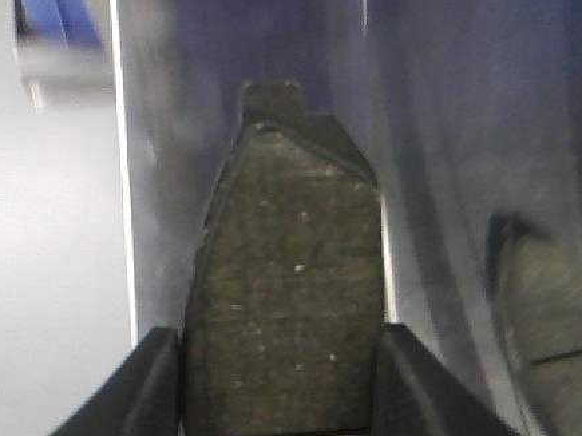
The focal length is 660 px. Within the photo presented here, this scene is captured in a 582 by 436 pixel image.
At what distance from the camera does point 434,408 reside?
89mm

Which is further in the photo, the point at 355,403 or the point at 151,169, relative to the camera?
the point at 151,169

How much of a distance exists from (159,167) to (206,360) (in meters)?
0.208

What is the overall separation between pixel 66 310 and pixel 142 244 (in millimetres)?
773

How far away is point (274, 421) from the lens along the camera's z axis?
0.381 feet

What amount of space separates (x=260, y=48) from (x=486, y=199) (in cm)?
13.2

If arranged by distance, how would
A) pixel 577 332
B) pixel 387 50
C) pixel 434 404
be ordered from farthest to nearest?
pixel 387 50
pixel 577 332
pixel 434 404

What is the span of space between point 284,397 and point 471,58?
257 mm

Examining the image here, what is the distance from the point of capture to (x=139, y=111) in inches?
12.45

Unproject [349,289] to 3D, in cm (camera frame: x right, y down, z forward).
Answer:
(1.0, 1.2, 11.5)

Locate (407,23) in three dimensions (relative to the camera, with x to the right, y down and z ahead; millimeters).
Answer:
(58, -98, 332)

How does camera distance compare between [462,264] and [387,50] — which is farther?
[387,50]

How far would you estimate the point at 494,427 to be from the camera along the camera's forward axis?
0.086m

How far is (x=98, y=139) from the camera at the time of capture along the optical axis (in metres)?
1.031

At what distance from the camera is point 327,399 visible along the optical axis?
4.57 inches

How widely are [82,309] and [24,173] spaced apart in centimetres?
23.9

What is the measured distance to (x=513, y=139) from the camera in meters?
0.319

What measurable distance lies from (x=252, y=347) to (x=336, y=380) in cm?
1.6

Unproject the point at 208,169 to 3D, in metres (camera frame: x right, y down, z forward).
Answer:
(-0.039, -0.023, 0.311)

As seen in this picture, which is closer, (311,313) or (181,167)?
(311,313)

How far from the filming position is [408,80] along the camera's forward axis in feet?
1.065

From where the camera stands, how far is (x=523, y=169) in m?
0.316

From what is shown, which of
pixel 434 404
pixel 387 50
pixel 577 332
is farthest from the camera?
pixel 387 50
